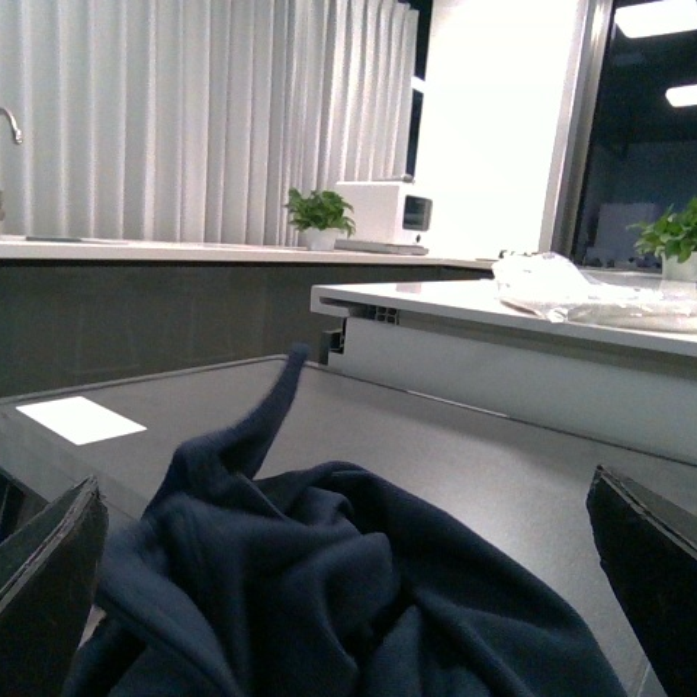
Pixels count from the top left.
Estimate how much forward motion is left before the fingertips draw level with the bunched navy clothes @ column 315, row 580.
0.065 m
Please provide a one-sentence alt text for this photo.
A bunched dark navy fabric is in front of a grey table, with white counters, potted plants and a pale curtain in the background.
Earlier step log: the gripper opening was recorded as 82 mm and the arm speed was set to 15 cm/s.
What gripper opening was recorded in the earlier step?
82 mm
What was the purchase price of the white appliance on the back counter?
The price of the appliance cannot be determined from the photo.
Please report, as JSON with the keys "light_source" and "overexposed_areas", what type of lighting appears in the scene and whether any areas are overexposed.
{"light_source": "artificial indoor lighting", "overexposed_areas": true}
